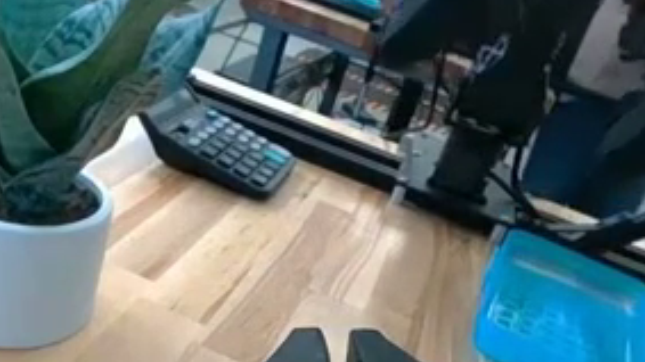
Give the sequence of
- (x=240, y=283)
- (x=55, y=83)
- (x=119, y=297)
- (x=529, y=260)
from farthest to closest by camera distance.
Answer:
(x=529, y=260) → (x=240, y=283) → (x=119, y=297) → (x=55, y=83)

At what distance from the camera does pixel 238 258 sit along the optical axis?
21.87 inches

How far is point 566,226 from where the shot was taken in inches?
30.99

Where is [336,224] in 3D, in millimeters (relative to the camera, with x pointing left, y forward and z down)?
(-11, 675, 40)

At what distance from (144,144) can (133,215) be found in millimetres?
152

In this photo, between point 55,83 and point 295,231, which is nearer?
point 55,83

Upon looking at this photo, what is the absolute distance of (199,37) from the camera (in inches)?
15.81

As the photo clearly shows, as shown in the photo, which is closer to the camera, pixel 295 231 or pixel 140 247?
pixel 140 247

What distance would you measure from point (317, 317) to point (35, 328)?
0.660ft

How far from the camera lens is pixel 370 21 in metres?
1.897

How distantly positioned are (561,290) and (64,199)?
0.471 metres

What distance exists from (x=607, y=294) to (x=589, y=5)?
19.38 inches

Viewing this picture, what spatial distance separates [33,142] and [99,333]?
128 mm

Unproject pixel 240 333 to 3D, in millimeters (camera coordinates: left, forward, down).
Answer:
(53, 466, 98)

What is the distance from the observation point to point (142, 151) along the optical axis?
69.1cm

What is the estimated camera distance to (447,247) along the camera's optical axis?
710 millimetres

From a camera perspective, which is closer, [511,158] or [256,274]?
[256,274]

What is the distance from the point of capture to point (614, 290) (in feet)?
2.294

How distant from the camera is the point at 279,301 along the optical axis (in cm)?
51.8

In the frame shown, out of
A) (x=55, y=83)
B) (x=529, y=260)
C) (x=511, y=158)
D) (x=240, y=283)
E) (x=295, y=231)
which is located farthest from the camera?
(x=511, y=158)

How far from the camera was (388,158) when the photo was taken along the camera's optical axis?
838 millimetres

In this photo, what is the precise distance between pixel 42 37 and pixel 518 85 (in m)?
0.473

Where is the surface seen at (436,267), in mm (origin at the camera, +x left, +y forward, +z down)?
(-100, 657, 78)
